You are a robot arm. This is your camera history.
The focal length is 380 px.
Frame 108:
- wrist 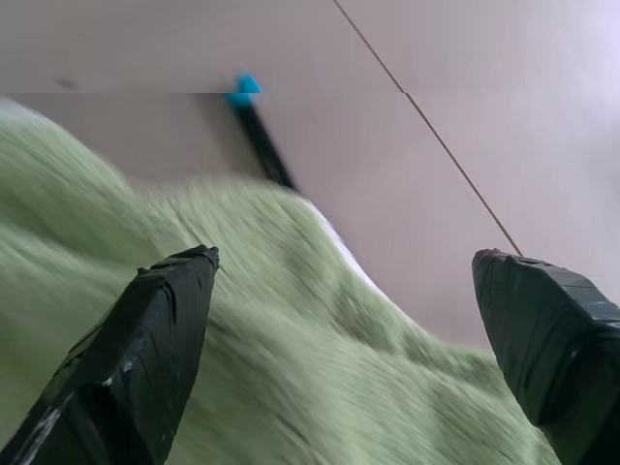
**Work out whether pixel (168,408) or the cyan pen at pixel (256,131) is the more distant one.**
cyan pen at pixel (256,131)

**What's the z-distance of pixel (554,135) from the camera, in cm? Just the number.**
27.1

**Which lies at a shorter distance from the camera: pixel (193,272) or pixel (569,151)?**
pixel (193,272)

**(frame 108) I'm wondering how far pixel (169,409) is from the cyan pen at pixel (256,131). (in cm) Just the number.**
15.4

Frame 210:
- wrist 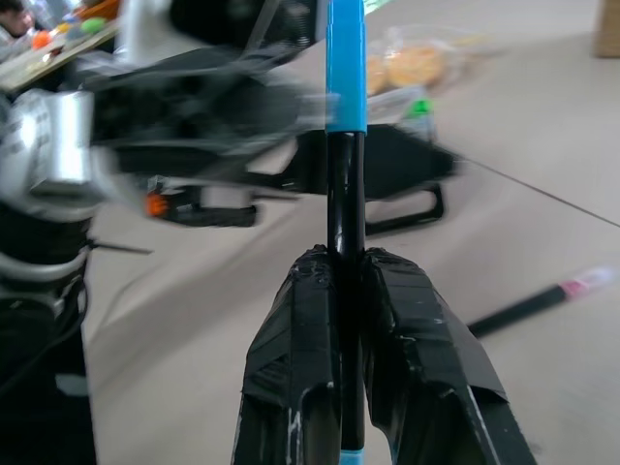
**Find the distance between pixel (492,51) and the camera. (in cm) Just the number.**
44.7

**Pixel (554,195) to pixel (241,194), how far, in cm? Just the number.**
24.9

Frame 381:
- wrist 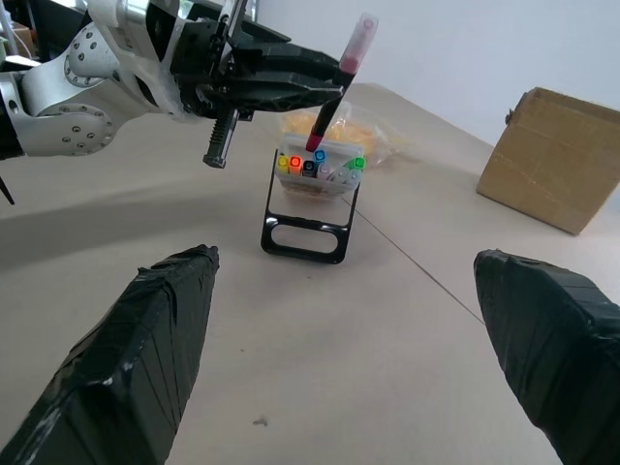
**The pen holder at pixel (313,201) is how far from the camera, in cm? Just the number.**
41.5

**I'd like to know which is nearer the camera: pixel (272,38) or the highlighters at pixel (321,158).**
pixel (272,38)

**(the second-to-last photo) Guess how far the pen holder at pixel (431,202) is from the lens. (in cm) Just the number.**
31.1

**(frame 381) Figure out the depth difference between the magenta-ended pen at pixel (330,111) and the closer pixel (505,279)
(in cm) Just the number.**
17.0

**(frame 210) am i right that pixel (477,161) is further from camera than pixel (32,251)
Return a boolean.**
true

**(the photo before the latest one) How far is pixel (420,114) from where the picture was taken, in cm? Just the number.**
26.5

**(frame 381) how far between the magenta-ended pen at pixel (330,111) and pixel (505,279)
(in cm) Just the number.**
19.6

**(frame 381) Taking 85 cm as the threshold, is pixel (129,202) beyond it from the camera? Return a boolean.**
false

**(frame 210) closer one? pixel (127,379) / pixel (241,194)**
pixel (241,194)

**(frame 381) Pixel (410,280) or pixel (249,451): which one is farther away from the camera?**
pixel (410,280)

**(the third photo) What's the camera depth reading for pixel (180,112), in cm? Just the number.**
26.2

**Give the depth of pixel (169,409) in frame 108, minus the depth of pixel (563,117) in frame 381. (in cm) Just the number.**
-34.4

